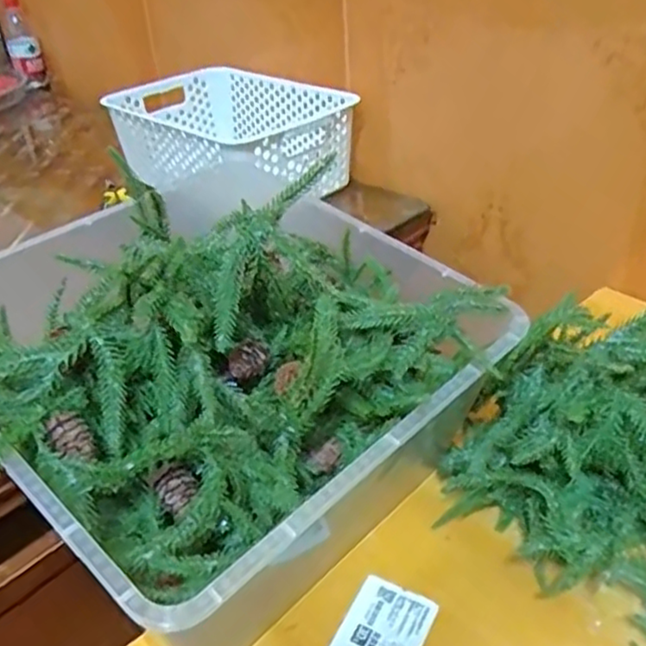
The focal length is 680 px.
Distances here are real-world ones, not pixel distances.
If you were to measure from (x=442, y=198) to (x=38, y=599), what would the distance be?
628 mm

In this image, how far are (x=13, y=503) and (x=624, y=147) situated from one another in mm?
639

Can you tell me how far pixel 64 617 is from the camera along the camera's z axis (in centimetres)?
66.0

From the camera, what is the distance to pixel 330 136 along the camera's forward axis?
0.830 metres

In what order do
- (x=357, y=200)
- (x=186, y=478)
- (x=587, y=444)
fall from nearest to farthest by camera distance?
(x=186, y=478), (x=587, y=444), (x=357, y=200)

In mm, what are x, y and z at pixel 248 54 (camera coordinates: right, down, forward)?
(-165, -592, 1491)

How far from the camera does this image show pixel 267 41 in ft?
5.014

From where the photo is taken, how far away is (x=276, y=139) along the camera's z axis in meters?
0.776

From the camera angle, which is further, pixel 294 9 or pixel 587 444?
pixel 294 9

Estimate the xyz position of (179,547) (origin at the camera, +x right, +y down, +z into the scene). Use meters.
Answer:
(-0.072, 0.113, 0.340)

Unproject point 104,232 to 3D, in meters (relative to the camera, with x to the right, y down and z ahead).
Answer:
(-0.163, -0.067, 0.504)

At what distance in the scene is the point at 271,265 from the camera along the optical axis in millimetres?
421

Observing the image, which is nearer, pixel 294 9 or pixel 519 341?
pixel 519 341

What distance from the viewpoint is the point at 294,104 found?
94.7cm

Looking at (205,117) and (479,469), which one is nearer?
(479,469)

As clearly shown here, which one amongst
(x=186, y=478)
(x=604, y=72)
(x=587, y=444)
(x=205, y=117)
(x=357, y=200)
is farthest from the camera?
(x=205, y=117)

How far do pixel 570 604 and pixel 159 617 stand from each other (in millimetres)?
268

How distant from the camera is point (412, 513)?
1.585 ft

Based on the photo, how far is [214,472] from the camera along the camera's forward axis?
0.363 m

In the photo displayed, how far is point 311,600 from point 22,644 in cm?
36.3

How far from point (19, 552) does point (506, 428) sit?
1.495ft

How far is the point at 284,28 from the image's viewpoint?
149.5 centimetres

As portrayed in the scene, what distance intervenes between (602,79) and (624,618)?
48.0 centimetres
